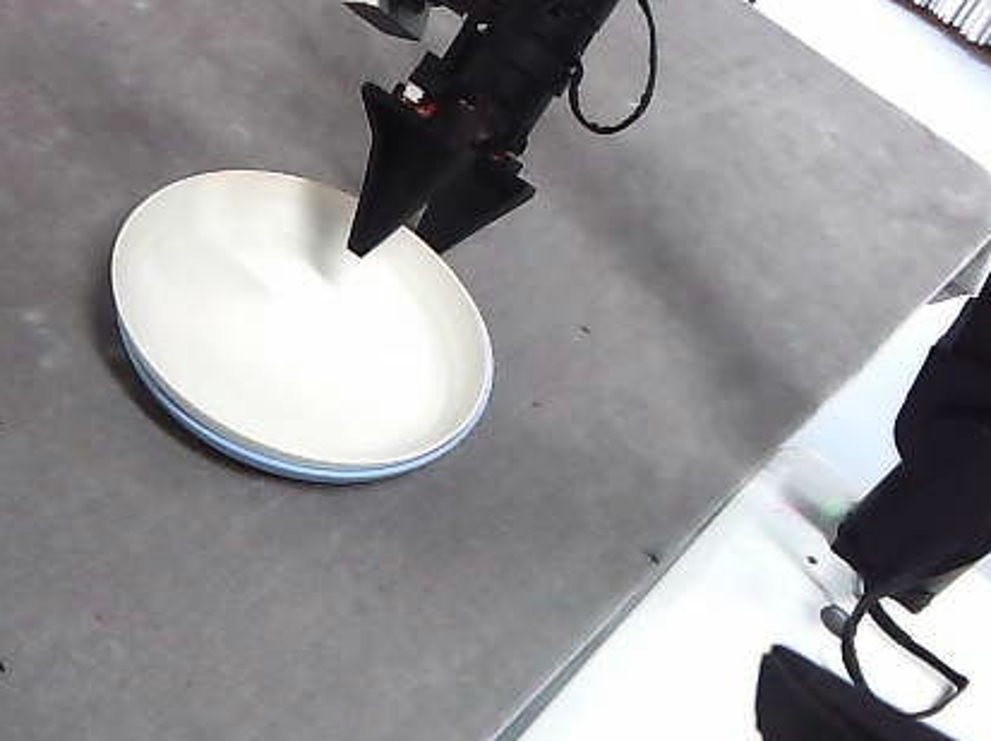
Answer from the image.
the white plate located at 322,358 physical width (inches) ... 8.0
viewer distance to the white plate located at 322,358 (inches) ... 22.5
